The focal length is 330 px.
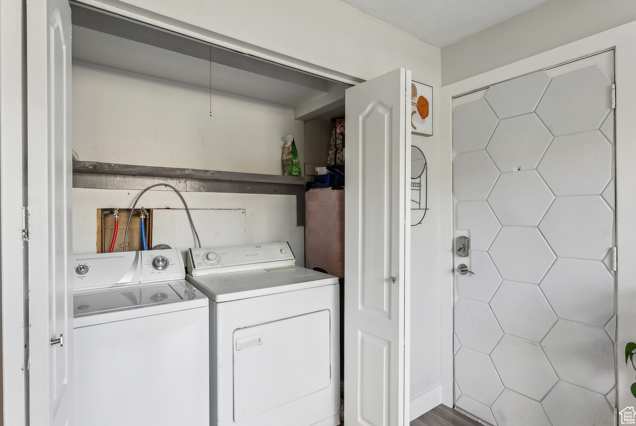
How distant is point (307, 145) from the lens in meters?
2.70

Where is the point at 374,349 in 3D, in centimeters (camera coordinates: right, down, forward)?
(29, 69, 168)

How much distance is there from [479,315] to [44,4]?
7.54 ft

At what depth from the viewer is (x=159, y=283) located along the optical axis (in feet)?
5.91

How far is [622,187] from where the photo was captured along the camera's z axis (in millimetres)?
1461

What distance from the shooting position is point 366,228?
1.74 meters

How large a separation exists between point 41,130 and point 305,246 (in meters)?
1.94

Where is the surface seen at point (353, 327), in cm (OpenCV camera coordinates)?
(19, 63, 182)

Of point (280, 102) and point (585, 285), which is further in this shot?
point (280, 102)

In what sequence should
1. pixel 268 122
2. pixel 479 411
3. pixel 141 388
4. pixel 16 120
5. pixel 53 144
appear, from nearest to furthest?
1. pixel 16 120
2. pixel 53 144
3. pixel 141 388
4. pixel 479 411
5. pixel 268 122

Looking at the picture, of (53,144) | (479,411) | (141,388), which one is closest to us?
(53,144)

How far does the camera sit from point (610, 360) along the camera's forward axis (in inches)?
59.2

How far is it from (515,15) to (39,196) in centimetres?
227

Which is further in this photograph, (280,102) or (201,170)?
(280,102)

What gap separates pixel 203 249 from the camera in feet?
6.74

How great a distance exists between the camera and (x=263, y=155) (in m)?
2.51

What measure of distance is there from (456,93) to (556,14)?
592mm

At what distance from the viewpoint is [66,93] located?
3.46 ft

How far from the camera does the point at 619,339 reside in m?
1.47

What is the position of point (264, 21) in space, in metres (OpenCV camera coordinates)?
(-0.24, -0.85, 1.47)

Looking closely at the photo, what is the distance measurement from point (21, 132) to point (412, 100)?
6.39 feet

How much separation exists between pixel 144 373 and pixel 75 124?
138 cm
